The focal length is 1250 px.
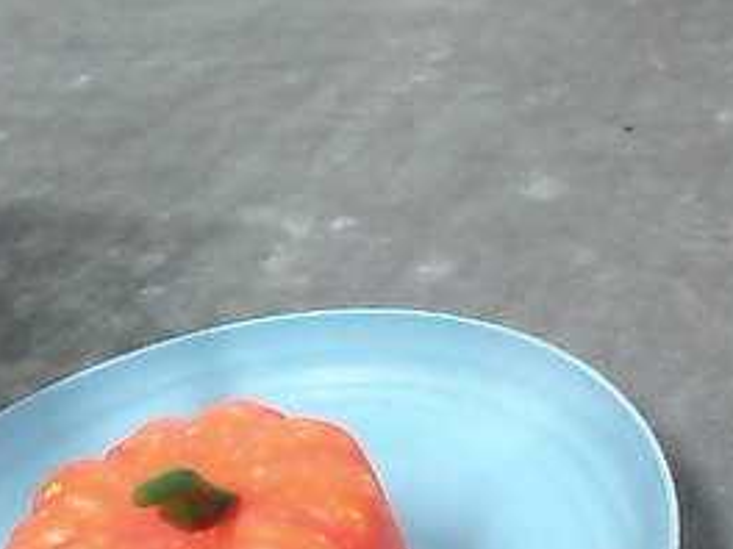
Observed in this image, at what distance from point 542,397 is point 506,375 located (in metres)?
0.014

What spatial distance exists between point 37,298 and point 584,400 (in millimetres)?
231

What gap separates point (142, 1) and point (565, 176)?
374 millimetres

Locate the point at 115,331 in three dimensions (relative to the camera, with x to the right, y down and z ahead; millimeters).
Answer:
(-83, 20, 438)

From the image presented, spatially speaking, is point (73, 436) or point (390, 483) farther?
point (73, 436)

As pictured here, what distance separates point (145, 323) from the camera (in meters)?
0.438

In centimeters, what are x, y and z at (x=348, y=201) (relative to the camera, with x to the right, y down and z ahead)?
(-0.6, -2.8, 49.0)

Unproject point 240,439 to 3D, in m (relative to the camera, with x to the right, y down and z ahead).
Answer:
(-0.026, 0.034, 0.264)

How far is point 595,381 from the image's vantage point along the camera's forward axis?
31.3 centimetres

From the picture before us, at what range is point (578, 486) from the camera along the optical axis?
0.998 feet

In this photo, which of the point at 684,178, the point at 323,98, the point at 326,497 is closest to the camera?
the point at 326,497

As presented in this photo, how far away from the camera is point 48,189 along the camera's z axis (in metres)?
0.553

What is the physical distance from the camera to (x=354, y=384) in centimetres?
35.9

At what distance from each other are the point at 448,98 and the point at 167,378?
240mm

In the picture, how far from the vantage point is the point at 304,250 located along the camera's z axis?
0.462 metres

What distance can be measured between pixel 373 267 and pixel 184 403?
0.102 m

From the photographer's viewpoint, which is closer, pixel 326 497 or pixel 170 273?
pixel 326 497

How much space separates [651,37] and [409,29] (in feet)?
0.422

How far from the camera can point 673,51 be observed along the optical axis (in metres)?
0.558

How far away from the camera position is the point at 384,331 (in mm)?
360

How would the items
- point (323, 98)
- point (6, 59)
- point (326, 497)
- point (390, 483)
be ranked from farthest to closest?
point (6, 59), point (323, 98), point (390, 483), point (326, 497)

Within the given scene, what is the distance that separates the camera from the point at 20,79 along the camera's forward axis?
2.241 feet

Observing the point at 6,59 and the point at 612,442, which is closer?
the point at 612,442
